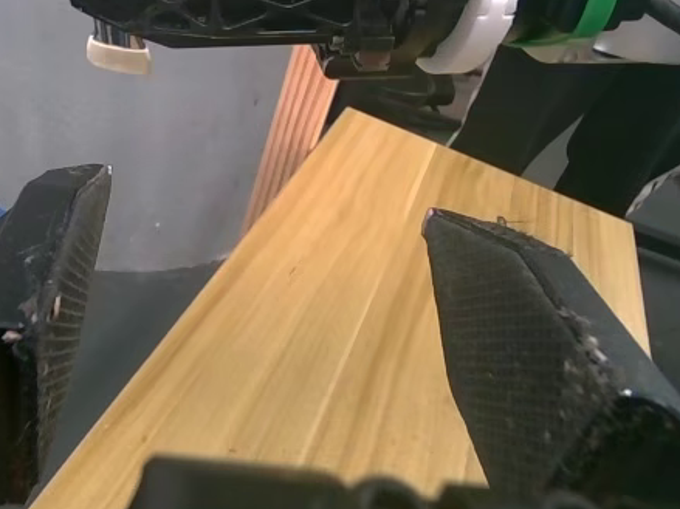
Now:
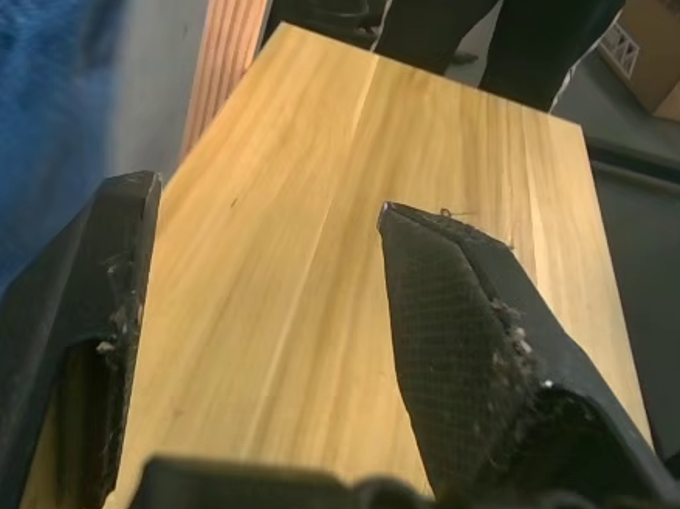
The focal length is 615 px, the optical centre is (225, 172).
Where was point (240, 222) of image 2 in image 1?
[297, 287]
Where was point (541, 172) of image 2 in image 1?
[585, 265]
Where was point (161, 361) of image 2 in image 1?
[219, 404]
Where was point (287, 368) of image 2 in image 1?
[330, 423]
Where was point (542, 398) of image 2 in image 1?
on the gripper
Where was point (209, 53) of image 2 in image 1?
[280, 132]
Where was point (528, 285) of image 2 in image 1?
on the gripper
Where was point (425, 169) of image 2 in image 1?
hidden
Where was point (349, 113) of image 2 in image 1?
[404, 196]
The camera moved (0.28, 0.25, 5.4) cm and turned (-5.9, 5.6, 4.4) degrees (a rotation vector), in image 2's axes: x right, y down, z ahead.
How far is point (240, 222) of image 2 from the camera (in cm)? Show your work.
Match in image 1: (297, 287)
Lens distortion: small
With the camera's turn undone = (297, 287) rotated by (5.9, -5.6, -4.4) degrees = (242, 218)
Parallax in y = 218 - 222 = -4 px, too small to triangulate
Depth by eye ≈ 41.6 cm
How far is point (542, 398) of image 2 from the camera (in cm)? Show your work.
Match in image 1: it moves with the camera, so can't triangulate
Depth by eye ≈ 6.0 cm
